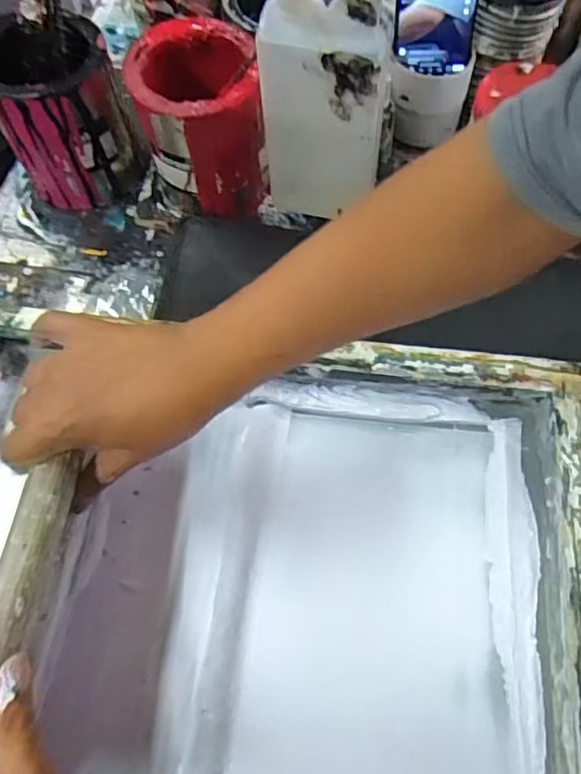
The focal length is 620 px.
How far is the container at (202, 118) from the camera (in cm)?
55.1
